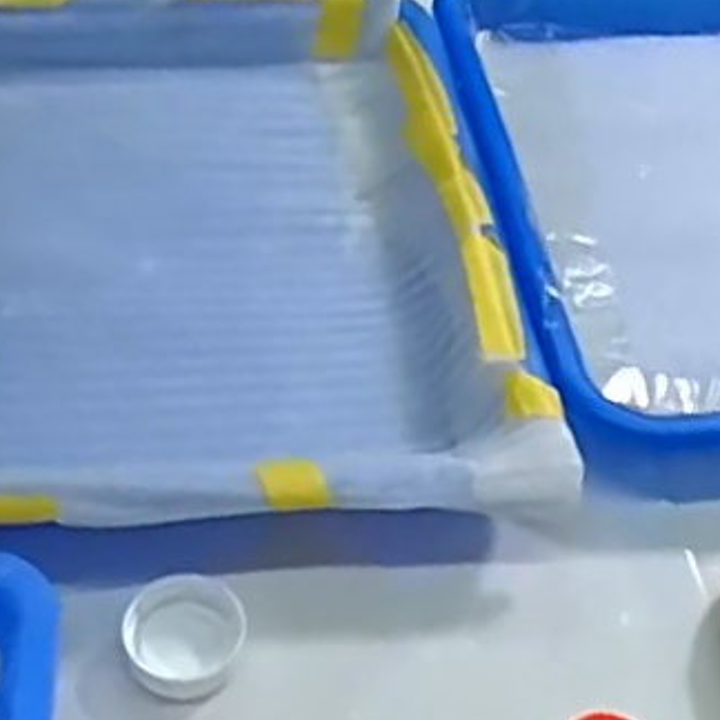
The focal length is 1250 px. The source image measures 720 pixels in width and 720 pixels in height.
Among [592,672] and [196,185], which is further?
[196,185]

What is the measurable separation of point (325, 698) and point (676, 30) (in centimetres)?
33.9

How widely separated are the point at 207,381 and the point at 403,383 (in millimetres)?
60

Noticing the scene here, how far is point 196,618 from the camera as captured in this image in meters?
0.323

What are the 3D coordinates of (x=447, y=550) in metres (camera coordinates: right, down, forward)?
(0.024, 0.053, 0.345)

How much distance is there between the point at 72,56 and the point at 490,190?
17.4 centimetres

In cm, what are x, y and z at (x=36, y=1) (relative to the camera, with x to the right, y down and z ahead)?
(-12.3, -13.7, 47.8)

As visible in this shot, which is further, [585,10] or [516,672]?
[585,10]

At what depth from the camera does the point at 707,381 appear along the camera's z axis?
0.392 meters

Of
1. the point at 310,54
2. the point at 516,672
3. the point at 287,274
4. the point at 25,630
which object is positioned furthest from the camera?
the point at 310,54

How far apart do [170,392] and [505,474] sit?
0.109m

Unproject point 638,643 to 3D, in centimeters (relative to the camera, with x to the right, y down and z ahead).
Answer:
(7.4, 7.6, 33.3)

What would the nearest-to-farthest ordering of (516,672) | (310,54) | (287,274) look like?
(516,672) → (287,274) → (310,54)

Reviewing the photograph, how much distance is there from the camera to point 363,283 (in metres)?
0.416

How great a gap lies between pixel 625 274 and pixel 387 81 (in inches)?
4.92

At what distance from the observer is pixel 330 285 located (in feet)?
1.362

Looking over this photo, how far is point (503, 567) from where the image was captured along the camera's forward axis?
1.136 feet

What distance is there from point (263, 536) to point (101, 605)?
4.5cm

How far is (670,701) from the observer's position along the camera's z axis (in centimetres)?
32.1

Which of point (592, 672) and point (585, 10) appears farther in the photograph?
point (585, 10)

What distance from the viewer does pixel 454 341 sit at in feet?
1.245

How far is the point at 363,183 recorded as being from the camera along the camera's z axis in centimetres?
45.0

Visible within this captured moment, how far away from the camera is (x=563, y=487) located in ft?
1.088
